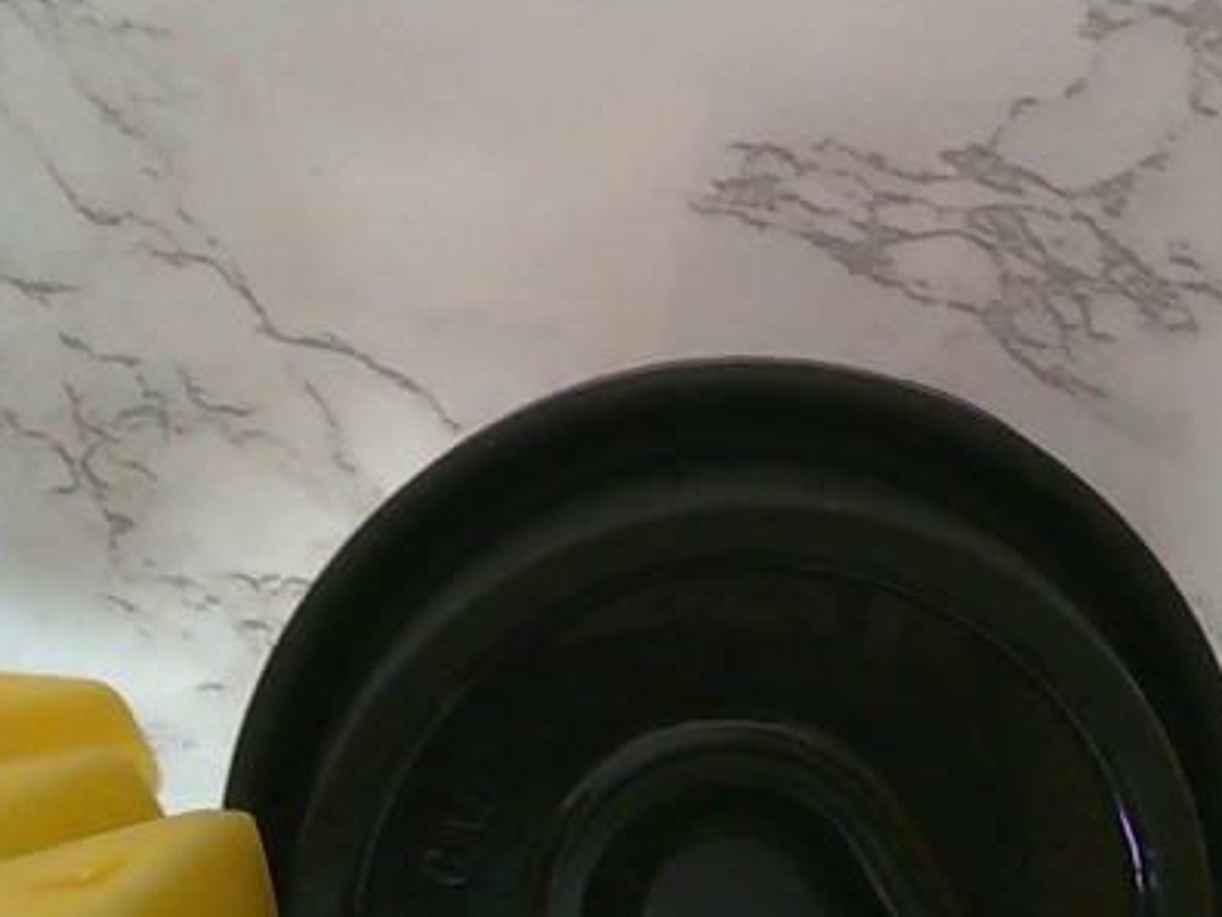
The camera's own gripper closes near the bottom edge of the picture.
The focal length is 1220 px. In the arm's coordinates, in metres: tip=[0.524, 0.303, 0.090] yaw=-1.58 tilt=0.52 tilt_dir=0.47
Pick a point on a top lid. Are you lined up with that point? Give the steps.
Top lid: pixel (751, 677)
Where the gripper would land: (782, 843)
Offset right in the picture ≈ -0.003 m
Offset up in the picture ≈ 0.014 m
Picture right, in the arm's axes = (cos(yaw), sin(yaw)) = (cos(-1.58), sin(-1.58)) = (-0.009, -1.000)
Picture up, in the arm's axes = (-sin(yaw), cos(yaw)) = (1.000, -0.009)
Move = offset right · picture right + offset up · picture up = -0.003 · (-0.009, -1.000) + 0.014 · (1.000, -0.009) = (0.014, 0.003) m
Goal = tip + move = (0.524, 0.303) + (0.014, 0.003) = (0.538, 0.306) m
Length of the move = √(0.014² + 0.003²) = 0.014 m
Lined up (within 0.02 m)? 0.014 < 0.02, so yes
